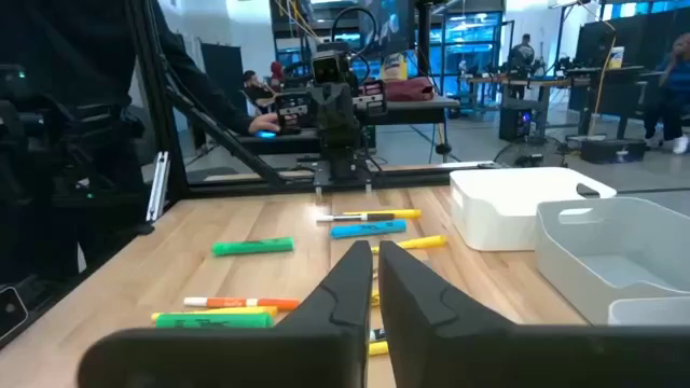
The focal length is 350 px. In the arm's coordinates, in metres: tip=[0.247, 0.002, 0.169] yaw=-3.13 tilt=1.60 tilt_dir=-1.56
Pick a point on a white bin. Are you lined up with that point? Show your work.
White bin: pixel (501, 221)
Spot straight below the gripper: below the picture
Offset right in the picture ≈ 0.195 m
Offset up in the picture ≈ 0.331 m
Picture right, in the arm's axes = (cos(yaw), sin(yaw)) = (cos(-3.13), sin(-3.13)) = (-1.000, -0.012)
Picture up, in the arm's axes = (-sin(yaw), cos(yaw)) = (0.012, -1.000)
Move = offset right × picture right + offset up × picture up = 0.195 × (-1.000, -0.012) + 0.331 × (0.012, -1.000) = (-0.191, -0.333) m
Goal = tip + move = (0.247, 0.002) + (-0.191, -0.333) = (0.056, -0.331) m
Length of the move = √((-0.191)² + (-0.333)²) = 0.384 m
Lined up (within 0.02 m)? 0.384 ≥ 0.02, so no
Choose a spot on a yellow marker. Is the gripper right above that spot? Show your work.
Yellow marker: pixel (432, 241)
Spot straight below the gripper: below the picture
Offset right in the picture ≈ 0.112 m
Offset up in the picture ≈ 0.361 m
Picture right, in the arm's axes = (cos(yaw), sin(yaw)) = (cos(-3.13), sin(-3.13)) = (-1.000, -0.012)
Picture up, in the arm's axes = (-sin(yaw), cos(yaw)) = (0.012, -1.000)
Move = offset right × picture right + offset up × picture up = 0.112 × (-1.000, -0.012) + 0.361 × (0.012, -1.000) = (-0.108, -0.362) m
Goal = tip + move = (0.247, 0.002) + (-0.108, -0.362) = (0.139, -0.360) m
Length of the move = √((-0.108)² + (-0.362)²) = 0.378 m
Lined up (within 0.02 m)? 0.378 ≥ 0.02, so no
